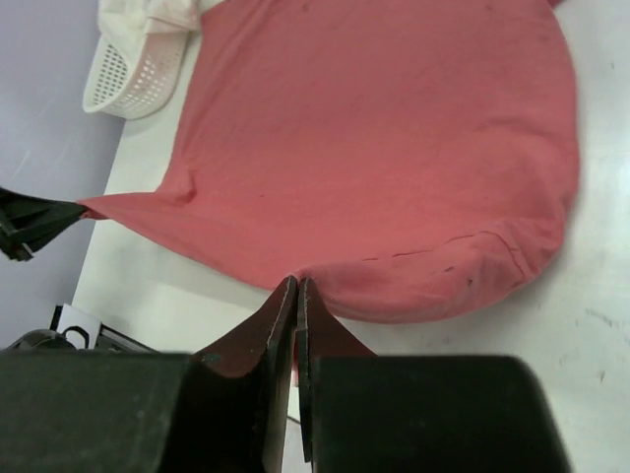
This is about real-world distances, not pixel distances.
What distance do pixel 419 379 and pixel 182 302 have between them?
1.795 feet

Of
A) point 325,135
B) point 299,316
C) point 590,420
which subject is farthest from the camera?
point 325,135

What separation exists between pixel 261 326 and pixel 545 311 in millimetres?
242

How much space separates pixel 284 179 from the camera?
1.518ft

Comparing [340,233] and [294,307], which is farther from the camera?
[340,233]

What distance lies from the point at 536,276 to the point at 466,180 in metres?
0.093

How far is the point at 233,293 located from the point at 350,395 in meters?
0.457

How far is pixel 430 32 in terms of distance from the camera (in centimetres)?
37.7

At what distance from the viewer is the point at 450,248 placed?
0.290 m

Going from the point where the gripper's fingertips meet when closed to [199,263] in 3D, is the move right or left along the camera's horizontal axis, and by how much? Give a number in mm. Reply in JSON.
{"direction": "left", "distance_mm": 155}

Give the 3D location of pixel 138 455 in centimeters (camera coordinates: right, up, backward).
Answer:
(-1.4, -1.7, -3.0)

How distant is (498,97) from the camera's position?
1.040ft

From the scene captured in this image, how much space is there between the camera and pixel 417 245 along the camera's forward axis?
1.060 feet

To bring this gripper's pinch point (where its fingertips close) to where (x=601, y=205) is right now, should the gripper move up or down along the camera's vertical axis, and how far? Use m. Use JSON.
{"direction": "up", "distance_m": 0.042}

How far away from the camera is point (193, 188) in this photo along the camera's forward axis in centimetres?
57.6

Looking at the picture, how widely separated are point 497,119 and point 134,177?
660 mm

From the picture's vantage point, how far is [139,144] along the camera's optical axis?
30.22 inches

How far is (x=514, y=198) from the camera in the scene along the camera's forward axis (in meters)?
0.282

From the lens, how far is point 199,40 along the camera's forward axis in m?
0.703

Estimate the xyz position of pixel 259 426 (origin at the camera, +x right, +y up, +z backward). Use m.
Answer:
(-0.009, -0.028, -0.059)

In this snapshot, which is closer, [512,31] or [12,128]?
[512,31]

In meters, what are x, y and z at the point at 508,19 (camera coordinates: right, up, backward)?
(0.167, 0.192, -0.329)

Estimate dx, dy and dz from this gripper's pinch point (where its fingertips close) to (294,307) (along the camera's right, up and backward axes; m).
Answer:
(0.000, -0.003, 0.034)

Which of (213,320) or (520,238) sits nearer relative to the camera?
(520,238)

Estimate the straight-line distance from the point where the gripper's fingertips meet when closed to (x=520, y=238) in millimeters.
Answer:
181

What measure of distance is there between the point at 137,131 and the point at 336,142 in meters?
0.548

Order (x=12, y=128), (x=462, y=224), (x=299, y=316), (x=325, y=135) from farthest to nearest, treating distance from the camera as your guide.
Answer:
(x=12, y=128) > (x=325, y=135) > (x=462, y=224) > (x=299, y=316)
